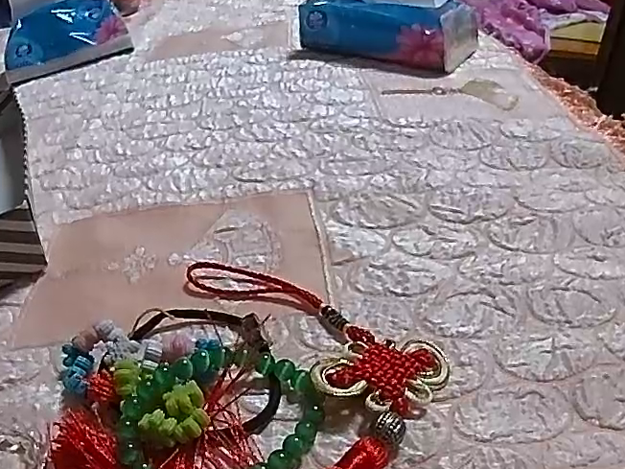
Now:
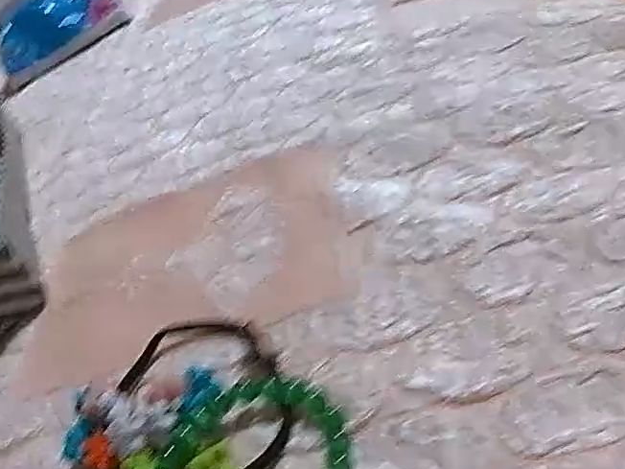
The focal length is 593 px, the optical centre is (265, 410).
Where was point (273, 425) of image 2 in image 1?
[263, 395]
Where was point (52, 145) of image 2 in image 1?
[53, 139]
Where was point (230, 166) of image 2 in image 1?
[231, 193]
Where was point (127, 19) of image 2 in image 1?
[131, 47]
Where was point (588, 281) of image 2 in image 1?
[524, 330]
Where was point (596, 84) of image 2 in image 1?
[546, 191]
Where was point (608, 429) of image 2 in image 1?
[536, 431]
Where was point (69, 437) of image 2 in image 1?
[70, 381]
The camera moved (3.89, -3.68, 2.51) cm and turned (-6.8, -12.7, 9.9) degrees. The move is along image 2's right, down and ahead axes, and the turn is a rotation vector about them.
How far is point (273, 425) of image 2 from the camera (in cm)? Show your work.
In image 1: (263, 395)
Lens distortion: small
Without the rotation = (263, 395) rotated by (6.8, 12.7, -9.9) degrees = (388, 312)
Disparity in x = 388 - 273 = 115 px
Pixels from centre = 388 - 265 = 123 px
Depth = (focal length · move right - pixels from centre · move ahead) / disparity = (593 · 3.89 - 123 · 2.51) / 115 = (2306.77 - 308.73) / 115 = 1998.04 / 115 = 17.4 cm
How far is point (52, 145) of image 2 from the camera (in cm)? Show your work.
In image 1: (53, 139)
Lens distortion: too large to triangulate
Depth ≈ 35.5 cm
